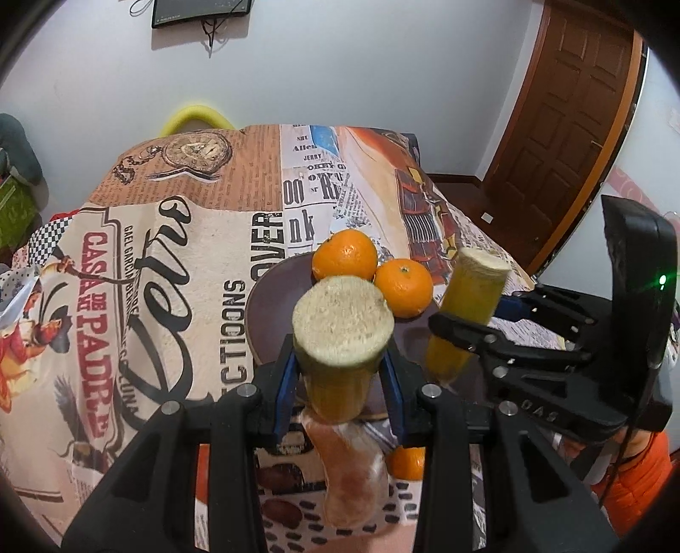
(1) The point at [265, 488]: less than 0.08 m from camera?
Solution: No
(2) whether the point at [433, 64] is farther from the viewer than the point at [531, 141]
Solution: No
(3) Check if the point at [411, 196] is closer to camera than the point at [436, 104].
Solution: Yes
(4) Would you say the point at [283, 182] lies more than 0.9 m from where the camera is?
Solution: No
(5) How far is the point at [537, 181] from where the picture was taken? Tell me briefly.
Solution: 1.425 m from the camera.
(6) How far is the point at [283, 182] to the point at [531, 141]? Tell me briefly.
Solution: Roughly 1.950 m.
